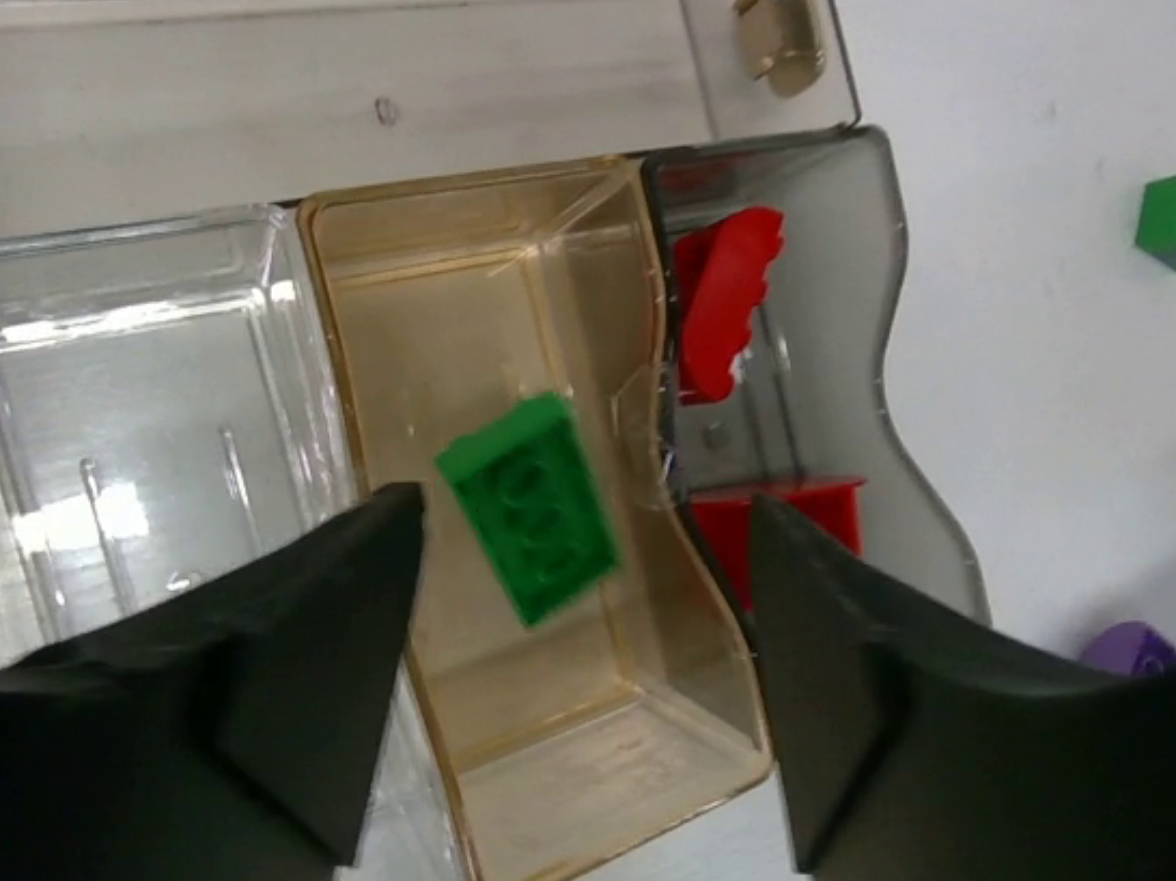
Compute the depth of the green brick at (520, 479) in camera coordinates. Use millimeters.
The distance from the camera to the green brick at (520, 479) is 211 mm.

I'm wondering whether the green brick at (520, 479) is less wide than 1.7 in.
yes

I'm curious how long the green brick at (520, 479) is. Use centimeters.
End to end, the green brick at (520, 479) spans about 4.9 cm.

